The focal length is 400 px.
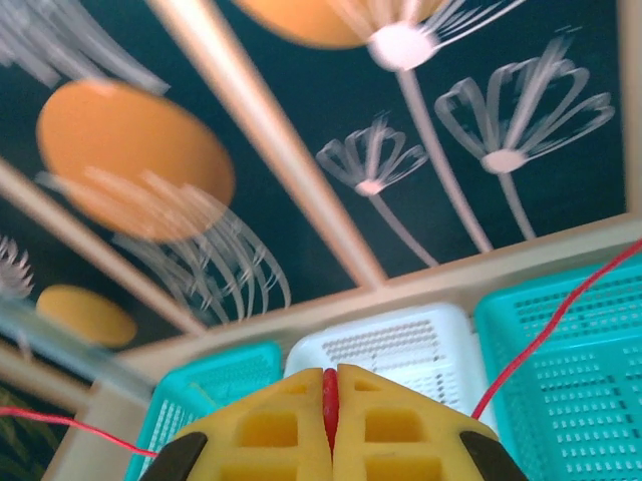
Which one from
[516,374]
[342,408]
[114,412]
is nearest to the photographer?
[342,408]

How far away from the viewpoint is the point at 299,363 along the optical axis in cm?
58.5

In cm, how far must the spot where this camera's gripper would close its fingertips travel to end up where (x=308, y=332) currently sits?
60.8

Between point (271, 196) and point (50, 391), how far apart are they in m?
0.602

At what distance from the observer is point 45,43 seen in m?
0.380

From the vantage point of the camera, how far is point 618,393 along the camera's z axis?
1.469ft

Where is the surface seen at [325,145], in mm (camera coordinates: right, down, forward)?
(5, -109, 436)

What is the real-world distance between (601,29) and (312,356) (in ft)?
1.658

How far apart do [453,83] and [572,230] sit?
10.24 inches

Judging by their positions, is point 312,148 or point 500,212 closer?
point 312,148

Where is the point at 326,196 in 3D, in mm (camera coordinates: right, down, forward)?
(7, -58, 486)

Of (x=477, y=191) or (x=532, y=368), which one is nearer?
(x=477, y=191)

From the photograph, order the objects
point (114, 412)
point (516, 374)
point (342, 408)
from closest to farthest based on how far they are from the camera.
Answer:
point (342, 408)
point (516, 374)
point (114, 412)

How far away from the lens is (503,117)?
0.398 metres

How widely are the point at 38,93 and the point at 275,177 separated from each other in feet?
0.871

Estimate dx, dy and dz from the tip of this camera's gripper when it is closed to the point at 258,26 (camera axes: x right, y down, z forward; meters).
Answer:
(-0.059, -0.232, 0.263)

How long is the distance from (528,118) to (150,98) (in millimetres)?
388

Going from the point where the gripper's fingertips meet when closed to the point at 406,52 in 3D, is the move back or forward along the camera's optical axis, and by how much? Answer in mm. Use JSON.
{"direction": "forward", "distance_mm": 269}

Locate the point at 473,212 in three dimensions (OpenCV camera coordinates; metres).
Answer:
(0.188, -0.039, 0.486)

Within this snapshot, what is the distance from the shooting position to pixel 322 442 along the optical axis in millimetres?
62

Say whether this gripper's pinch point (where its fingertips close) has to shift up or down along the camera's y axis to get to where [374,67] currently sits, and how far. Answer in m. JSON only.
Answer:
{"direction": "up", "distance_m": 0.202}

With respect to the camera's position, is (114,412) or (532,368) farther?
(114,412)

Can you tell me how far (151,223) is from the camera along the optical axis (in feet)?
1.782

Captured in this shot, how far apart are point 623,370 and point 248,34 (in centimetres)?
54.8

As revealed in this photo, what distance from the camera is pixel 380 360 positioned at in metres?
0.592

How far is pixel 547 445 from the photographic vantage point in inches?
17.44

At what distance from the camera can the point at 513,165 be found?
0.436 m
